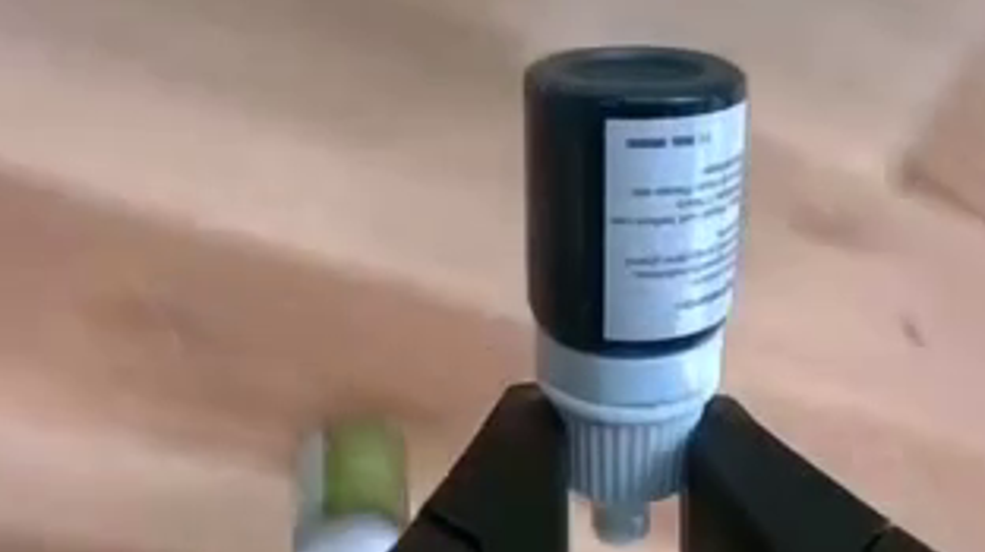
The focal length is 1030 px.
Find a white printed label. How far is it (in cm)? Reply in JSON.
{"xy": [670, 156], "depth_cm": 8.3}
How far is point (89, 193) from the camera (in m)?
0.14
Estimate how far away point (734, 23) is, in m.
0.15
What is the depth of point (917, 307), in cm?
18.4
